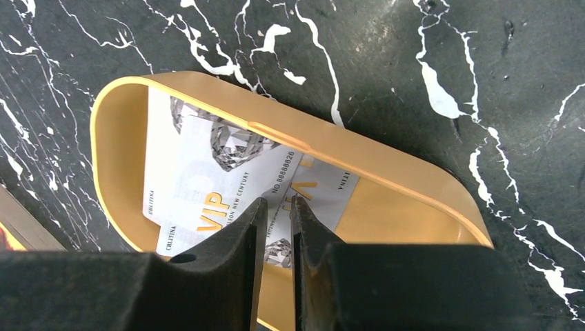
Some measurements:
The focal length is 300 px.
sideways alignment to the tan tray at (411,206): Right by 2.5 in.
